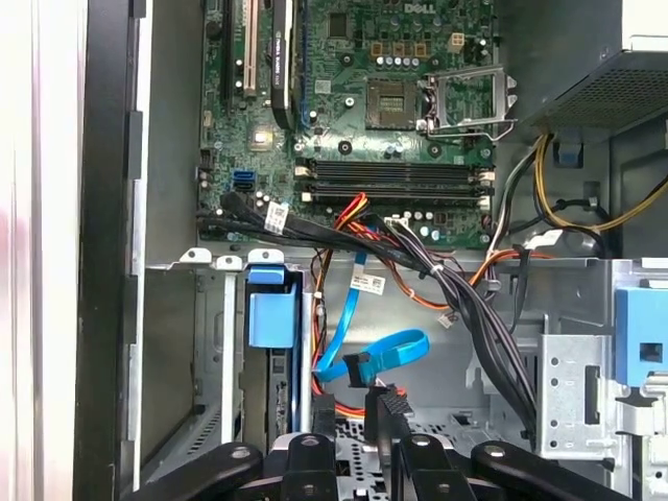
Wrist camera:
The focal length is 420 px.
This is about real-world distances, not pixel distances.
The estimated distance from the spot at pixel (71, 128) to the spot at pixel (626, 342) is 427 millimetres.
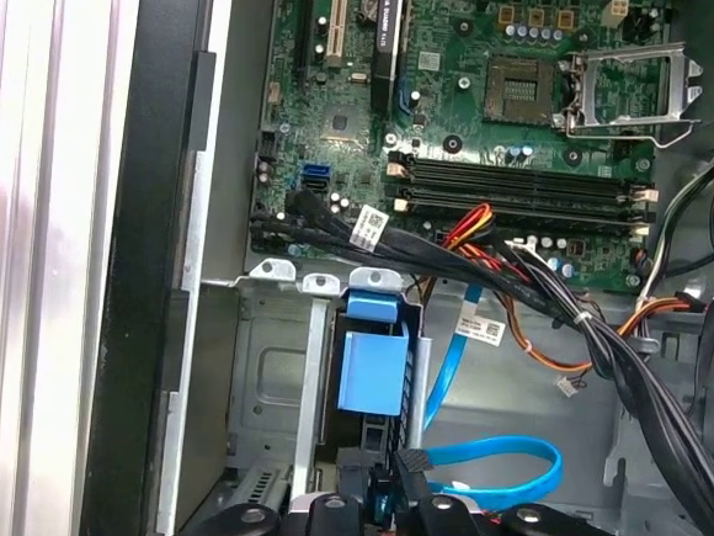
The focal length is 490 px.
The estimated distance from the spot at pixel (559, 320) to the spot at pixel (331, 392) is 139 millimetres.
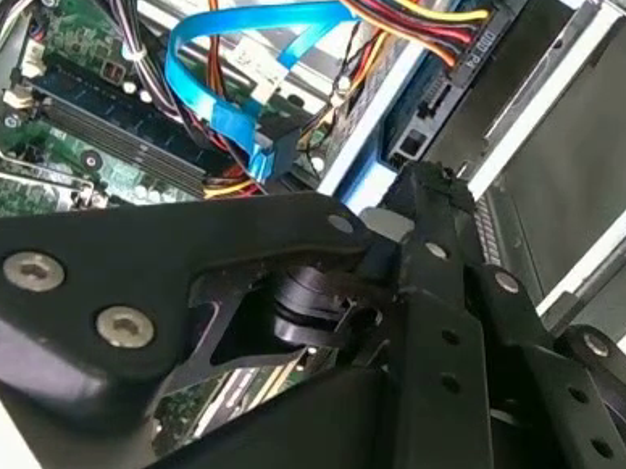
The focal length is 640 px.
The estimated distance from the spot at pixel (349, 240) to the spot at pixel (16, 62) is 297 millimetres.
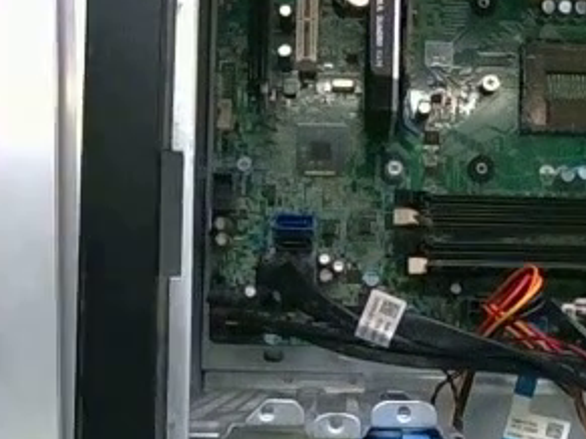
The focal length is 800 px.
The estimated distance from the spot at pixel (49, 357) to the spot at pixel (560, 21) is 277 millimetres.
